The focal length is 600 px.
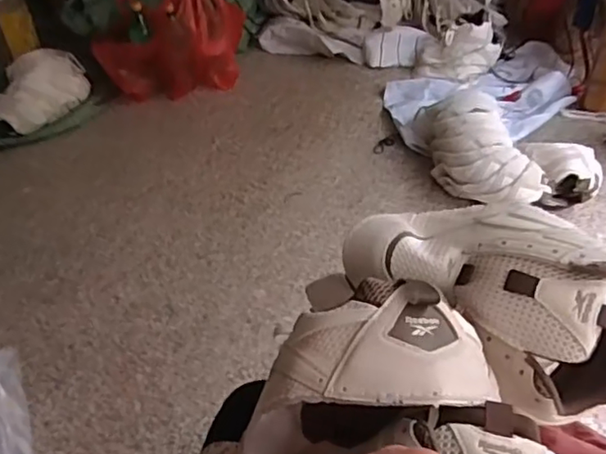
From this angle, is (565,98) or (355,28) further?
(355,28)

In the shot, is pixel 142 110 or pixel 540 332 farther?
pixel 142 110

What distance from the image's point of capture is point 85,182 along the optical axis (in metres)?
1.427

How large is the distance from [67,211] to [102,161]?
18.2 cm

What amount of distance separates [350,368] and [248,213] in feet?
3.268

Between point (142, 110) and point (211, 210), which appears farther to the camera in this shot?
point (142, 110)

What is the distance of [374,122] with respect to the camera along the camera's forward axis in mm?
1560

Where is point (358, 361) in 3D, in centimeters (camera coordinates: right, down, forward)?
(3.1, 7.7, 33.5)

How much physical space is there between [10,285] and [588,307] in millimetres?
1066

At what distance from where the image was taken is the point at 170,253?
4.017 ft

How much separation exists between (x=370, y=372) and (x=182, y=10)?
1.458 metres

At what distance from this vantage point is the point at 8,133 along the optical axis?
58.86 inches

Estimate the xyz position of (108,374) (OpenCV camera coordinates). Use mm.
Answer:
(-332, 252, 1005)

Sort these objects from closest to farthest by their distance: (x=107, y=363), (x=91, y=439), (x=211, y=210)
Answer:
(x=91, y=439), (x=107, y=363), (x=211, y=210)

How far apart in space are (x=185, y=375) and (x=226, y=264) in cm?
26.3

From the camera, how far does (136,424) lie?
0.946 meters

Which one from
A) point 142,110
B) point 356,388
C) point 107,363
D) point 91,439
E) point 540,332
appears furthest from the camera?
point 142,110

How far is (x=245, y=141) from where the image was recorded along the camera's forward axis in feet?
5.049

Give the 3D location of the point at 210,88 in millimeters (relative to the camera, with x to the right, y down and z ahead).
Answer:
(-265, -389, 1727)

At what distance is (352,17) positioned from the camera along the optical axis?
1861 mm

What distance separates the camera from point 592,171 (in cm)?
121.1

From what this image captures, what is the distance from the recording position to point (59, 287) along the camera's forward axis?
114.3cm

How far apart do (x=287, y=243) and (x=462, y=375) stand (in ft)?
2.984
